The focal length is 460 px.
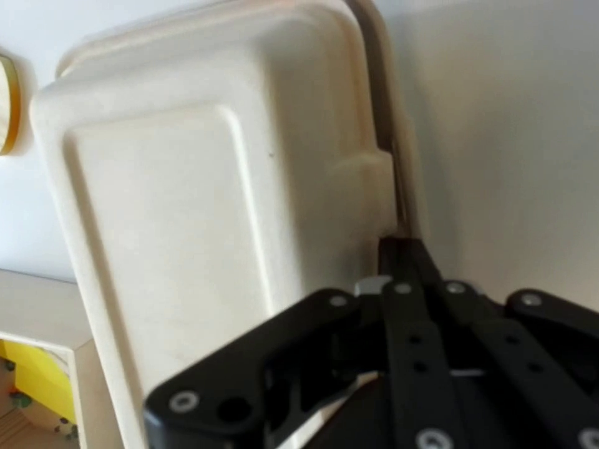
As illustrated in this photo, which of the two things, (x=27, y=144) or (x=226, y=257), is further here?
(x=27, y=144)

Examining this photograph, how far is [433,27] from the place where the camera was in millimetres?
196

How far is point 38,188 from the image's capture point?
0.965 feet

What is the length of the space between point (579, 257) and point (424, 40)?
4.70 inches

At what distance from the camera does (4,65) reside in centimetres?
27.1

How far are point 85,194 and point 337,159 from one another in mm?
100

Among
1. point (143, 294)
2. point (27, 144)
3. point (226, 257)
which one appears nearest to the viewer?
point (226, 257)

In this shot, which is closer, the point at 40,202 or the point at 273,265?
the point at 273,265

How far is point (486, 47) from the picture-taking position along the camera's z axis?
0.628 feet

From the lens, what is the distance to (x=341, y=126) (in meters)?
0.16

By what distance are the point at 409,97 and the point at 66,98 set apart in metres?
0.14

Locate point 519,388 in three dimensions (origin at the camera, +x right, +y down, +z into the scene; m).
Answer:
(0.040, 0.030, 0.081)

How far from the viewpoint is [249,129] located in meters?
0.14

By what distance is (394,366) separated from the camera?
0.289 feet

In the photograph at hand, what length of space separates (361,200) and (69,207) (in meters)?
0.11

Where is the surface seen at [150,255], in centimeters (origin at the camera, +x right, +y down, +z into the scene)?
(-5.7, 1.2, 17.9)

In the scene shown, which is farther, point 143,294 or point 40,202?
point 40,202

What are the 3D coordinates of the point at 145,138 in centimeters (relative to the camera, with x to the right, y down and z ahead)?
(-5.3, -3.0, 16.1)

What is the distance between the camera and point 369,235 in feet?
0.54

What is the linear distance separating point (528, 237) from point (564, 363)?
110 millimetres

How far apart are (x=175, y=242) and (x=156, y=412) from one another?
9.5 cm

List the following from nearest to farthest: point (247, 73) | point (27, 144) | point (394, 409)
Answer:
point (394, 409) < point (247, 73) < point (27, 144)

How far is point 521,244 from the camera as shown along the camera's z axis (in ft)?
0.68
